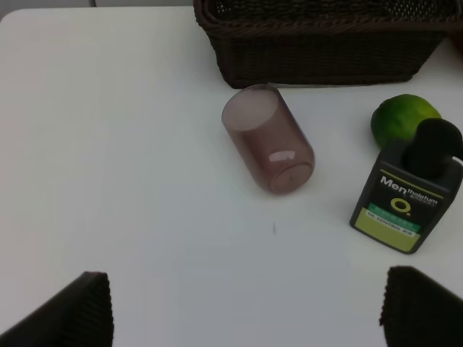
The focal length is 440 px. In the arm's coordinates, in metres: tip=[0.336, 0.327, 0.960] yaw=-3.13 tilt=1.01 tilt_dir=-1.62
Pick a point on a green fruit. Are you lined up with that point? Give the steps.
Green fruit: pixel (401, 119)
Where the gripper would land if lowered vertically: below the picture
Error right in the picture ≈ 0.184 m
Error up in the picture ≈ 0.249 m
Picture right, in the arm's axes = (cos(yaw), sin(yaw)) = (cos(-3.13), sin(-3.13)) = (-1.000, -0.012)
Picture up, in the arm's axes = (-sin(yaw), cos(yaw)) = (0.012, -1.000)
Move = error right * picture right + error up * picture up = 0.184 * (-1.000, -0.012) + 0.249 * (0.012, -1.000) = (-0.181, -0.251) m
Goal = tip + move = (0.336, 0.327) + (-0.181, -0.251) = (0.155, 0.076) m
Length of the move = sqrt((-0.181)^2 + (-0.251)^2) = 0.309 m
Lined up (within 0.02 m)? 0.309 >= 0.02, so no
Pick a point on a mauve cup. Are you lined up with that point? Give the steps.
Mauve cup: pixel (268, 148)
Where the gripper would land if lowered vertically: below the picture
Error right in the picture ≈ 0.047 m
Error up in the picture ≈ 0.205 m
Picture right, in the arm's axes = (cos(yaw), sin(yaw)) = (cos(-3.13), sin(-3.13)) = (-1.000, -0.012)
Picture up, in the arm's axes = (-sin(yaw), cos(yaw)) = (0.012, -1.000)
Move = error right * picture right + error up * picture up = 0.047 * (-1.000, -0.012) + 0.205 * (0.012, -1.000) = (-0.045, -0.206) m
Goal = tip + move = (0.336, 0.327) + (-0.045, -0.206) = (0.291, 0.121) m
Length of the move = sqrt((-0.045)^2 + (-0.206)^2) = 0.211 m
Lined up (within 0.02 m)? 0.211 >= 0.02, so no
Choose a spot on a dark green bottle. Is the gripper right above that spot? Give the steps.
Dark green bottle: pixel (409, 194)
Where the gripper would land if lowered vertically: below the picture
Error right in the picture ≈ 0.147 m
Error up in the picture ≈ 0.134 m
Picture right, in the arm's axes = (cos(yaw), sin(yaw)) = (cos(-3.13), sin(-3.13)) = (-1.000, -0.012)
Picture up, in the arm's axes = (-sin(yaw), cos(yaw)) = (0.012, -1.000)
Move = error right * picture right + error up * picture up = 0.147 * (-1.000, -0.012) + 0.134 * (0.012, -1.000) = (-0.145, -0.136) m
Goal = tip + move = (0.336, 0.327) + (-0.145, -0.136) = (0.191, 0.191) m
Length of the move = sqrt((-0.145)^2 + (-0.136)^2) = 0.199 m
Lined up (within 0.02 m)? 0.199 >= 0.02, so no
